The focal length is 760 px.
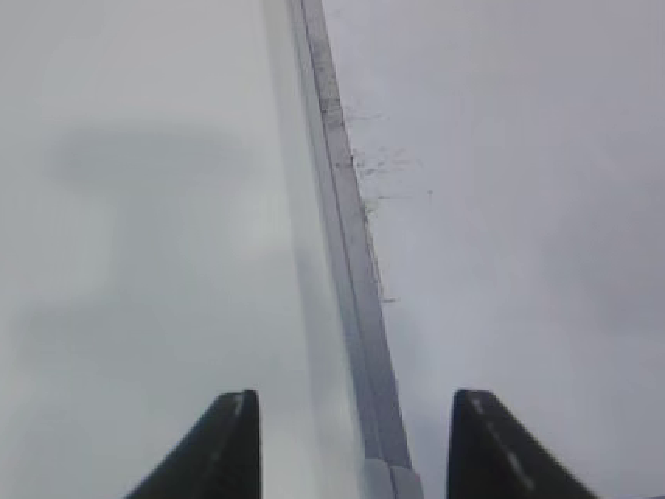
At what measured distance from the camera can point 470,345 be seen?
0.316 m

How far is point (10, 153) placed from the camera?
382 mm

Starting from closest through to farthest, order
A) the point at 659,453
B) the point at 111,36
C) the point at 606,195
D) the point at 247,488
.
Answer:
the point at 247,488, the point at 659,453, the point at 606,195, the point at 111,36

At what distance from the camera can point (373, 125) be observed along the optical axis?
0.376 m

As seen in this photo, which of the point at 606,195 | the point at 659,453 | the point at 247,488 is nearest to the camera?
the point at 247,488

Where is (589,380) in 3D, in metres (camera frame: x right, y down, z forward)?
(0.103, 0.052, 0.306)

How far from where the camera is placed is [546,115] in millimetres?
373

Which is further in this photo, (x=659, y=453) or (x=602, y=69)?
(x=602, y=69)

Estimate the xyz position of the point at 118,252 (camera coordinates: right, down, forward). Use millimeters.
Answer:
(-97, 1, 350)

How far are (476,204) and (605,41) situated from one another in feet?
0.407

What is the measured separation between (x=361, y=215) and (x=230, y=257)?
62 mm

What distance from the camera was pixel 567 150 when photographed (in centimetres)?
36.2

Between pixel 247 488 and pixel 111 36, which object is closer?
pixel 247 488

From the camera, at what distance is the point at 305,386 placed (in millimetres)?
314

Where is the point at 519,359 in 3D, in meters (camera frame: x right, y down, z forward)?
(0.076, 0.045, 0.312)

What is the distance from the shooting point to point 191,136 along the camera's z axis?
0.382 metres

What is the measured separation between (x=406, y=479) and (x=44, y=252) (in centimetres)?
19.2

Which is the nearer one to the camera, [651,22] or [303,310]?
[303,310]

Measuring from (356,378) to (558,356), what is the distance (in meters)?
0.083

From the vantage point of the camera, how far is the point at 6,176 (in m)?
0.375

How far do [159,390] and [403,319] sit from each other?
0.346ft

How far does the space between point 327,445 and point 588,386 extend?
0.106 m

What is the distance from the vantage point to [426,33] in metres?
0.404
